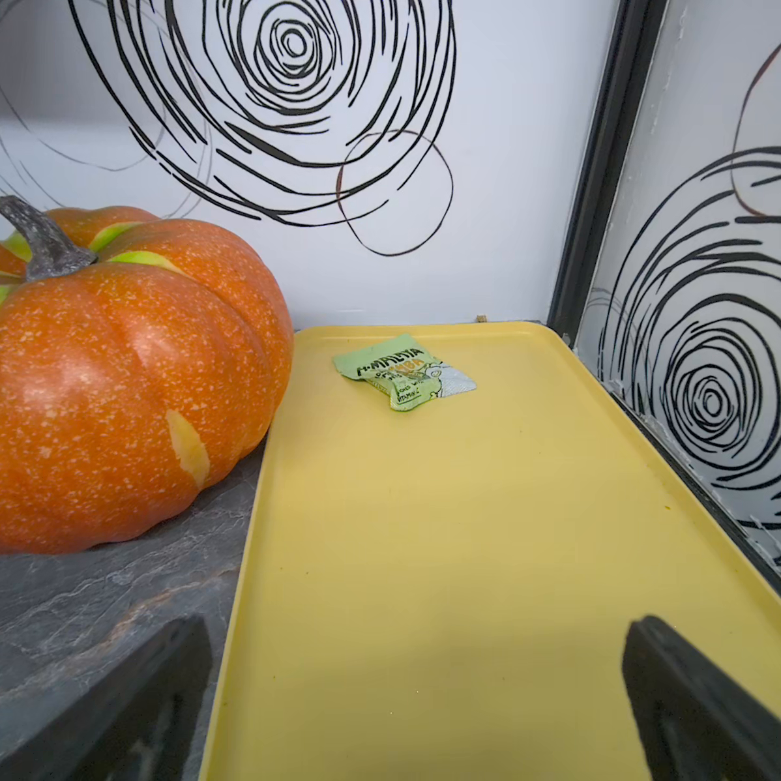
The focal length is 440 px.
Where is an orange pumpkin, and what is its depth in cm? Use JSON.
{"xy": [31, 403], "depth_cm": 17.3}
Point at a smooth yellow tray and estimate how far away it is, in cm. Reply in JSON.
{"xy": [470, 533], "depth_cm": 25.6}
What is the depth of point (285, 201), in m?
0.444
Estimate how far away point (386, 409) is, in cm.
34.8
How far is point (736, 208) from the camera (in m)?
0.320
